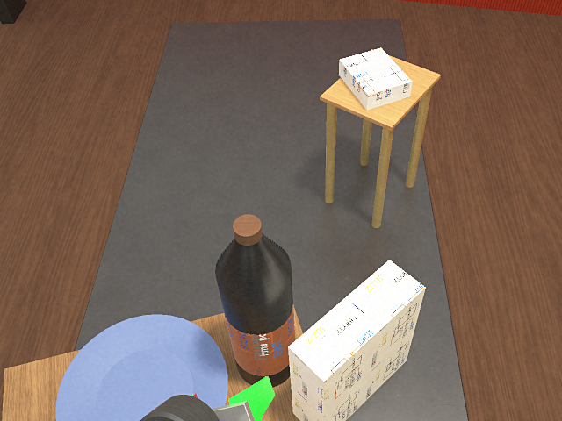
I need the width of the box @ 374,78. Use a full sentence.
The box @ 374,78 is approximately 7.8 centimeters in width.

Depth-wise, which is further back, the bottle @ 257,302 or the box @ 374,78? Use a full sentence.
Between the bottle @ 257,302 and the box @ 374,78, the more distant from the lens is the box.

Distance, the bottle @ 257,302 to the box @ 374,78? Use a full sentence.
The distance of the bottle @ 257,302 from the box @ 374,78 is about 38.2 centimeters.

